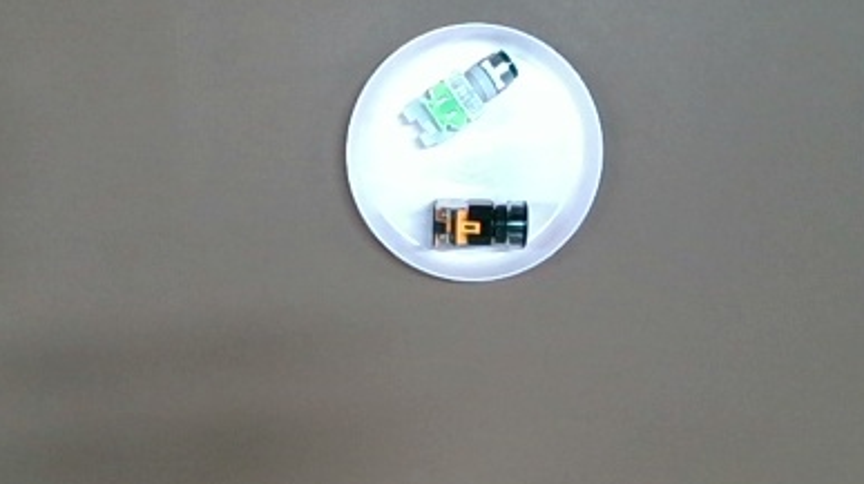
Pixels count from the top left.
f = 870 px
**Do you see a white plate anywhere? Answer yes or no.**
Yes

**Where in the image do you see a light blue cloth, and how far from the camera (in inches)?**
Light blue cloth not found

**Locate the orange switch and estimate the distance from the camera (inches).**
<481, 224>, 23.9 inches

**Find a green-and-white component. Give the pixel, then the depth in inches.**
<454, 97>, 23.8 inches

